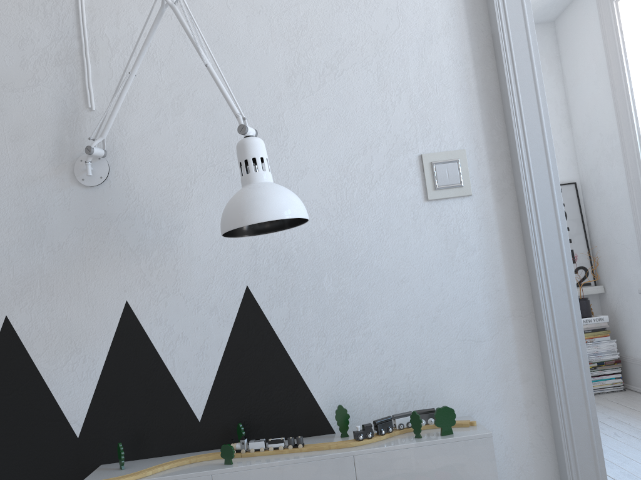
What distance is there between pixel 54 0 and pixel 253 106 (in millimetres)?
624

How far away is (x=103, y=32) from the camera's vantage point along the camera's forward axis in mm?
1526

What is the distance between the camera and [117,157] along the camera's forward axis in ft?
4.91

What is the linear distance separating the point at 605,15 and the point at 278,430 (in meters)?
3.74

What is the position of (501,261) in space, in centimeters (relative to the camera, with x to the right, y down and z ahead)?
(49, 5, 150)

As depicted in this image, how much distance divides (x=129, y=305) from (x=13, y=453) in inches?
18.7

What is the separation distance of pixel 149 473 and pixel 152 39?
44.3 inches

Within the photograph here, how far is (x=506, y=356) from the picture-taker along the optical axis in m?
1.48

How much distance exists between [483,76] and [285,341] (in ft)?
2.99

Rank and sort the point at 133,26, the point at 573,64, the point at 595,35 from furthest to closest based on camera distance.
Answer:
1. the point at 573,64
2. the point at 595,35
3. the point at 133,26

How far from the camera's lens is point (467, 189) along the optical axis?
4.94ft

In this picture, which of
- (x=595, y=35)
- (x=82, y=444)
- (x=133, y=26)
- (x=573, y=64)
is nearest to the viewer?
(x=82, y=444)

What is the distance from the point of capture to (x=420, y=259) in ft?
4.91

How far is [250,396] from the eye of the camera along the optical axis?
146 cm

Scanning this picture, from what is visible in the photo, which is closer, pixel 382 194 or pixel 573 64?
pixel 382 194

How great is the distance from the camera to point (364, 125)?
1523 mm

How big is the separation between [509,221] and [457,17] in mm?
591

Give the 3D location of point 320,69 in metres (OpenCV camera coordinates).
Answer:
(0.00, -0.48, 1.53)

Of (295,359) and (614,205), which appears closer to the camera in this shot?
(295,359)

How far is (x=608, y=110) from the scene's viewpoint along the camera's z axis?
3912 mm

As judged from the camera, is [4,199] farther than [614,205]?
No

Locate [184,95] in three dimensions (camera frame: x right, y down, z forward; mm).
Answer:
(-372, -407, 1517)

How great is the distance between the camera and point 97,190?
4.89 feet
